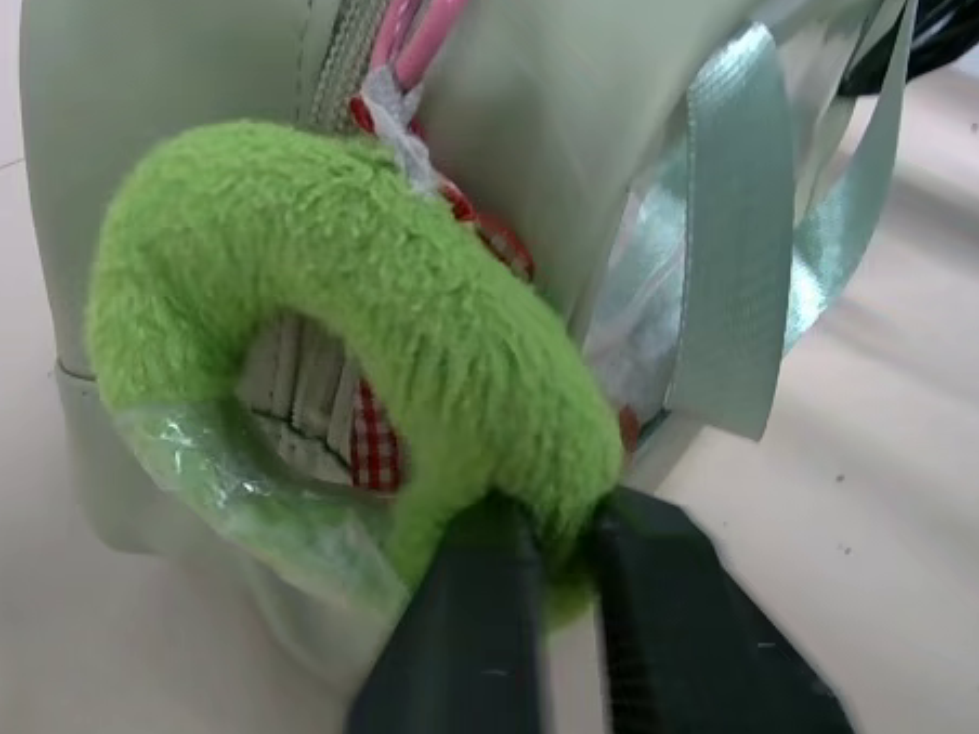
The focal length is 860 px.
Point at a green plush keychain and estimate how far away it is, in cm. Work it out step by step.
Position in the image: (243, 226)
Endpoints: (127, 182), (573, 592)
Apparent size = √((573 - 127)² + (592 - 182)²) = 606 px
Physical size ≈ 6.8 cm
Depth = focal length × physical size / apparent size = 860 × 6.8 / 606 = 9.7 cm
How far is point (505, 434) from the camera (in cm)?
8.7
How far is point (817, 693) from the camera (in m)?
0.067
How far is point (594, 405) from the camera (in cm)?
8.9
